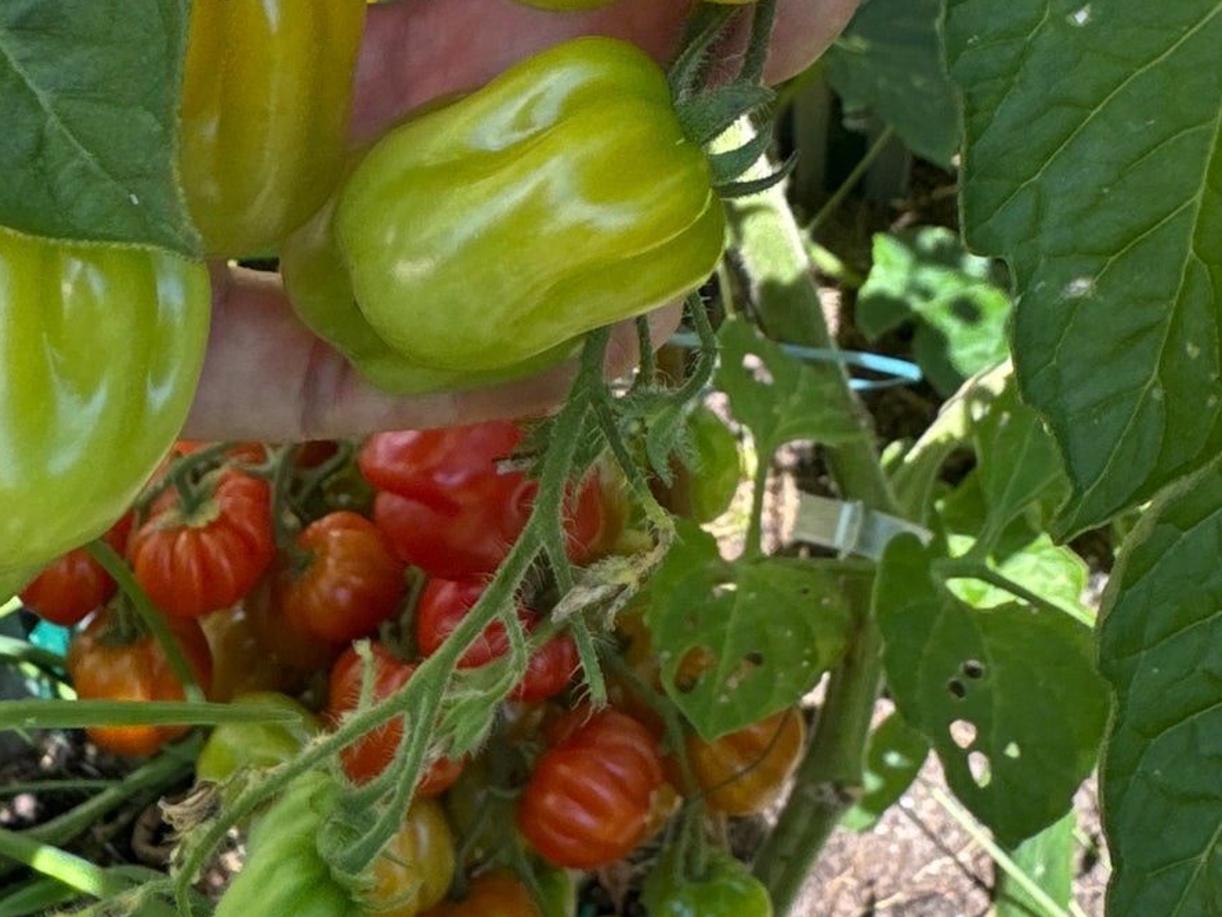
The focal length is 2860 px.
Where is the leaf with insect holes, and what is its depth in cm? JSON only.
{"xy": [740, 631], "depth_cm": 58.4}
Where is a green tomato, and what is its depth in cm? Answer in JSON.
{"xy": [15, 386], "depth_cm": 30.7}
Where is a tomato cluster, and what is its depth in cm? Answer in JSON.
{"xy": [465, 815], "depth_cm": 64.2}
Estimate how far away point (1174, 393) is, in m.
0.317
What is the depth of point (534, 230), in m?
0.335
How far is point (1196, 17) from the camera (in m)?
0.324
